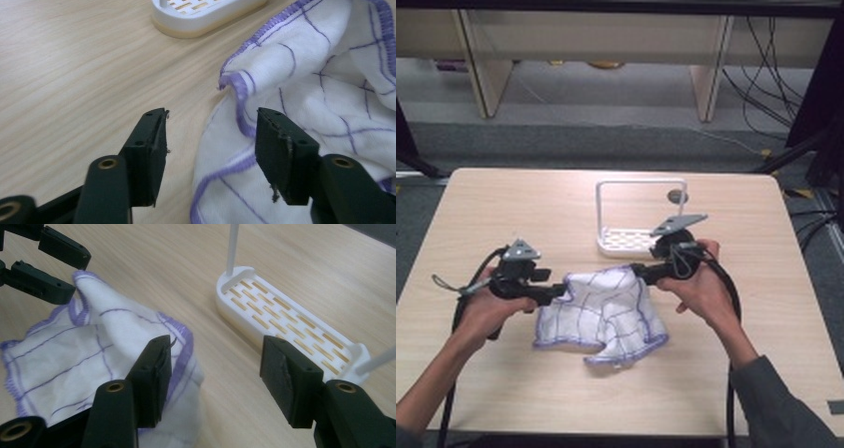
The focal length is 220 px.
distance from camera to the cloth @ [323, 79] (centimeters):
20.2
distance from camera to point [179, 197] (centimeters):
14.6
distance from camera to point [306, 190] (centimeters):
7.5
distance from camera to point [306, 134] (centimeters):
7.9
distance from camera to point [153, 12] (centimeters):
21.5
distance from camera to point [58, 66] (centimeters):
18.7
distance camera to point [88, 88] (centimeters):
17.9
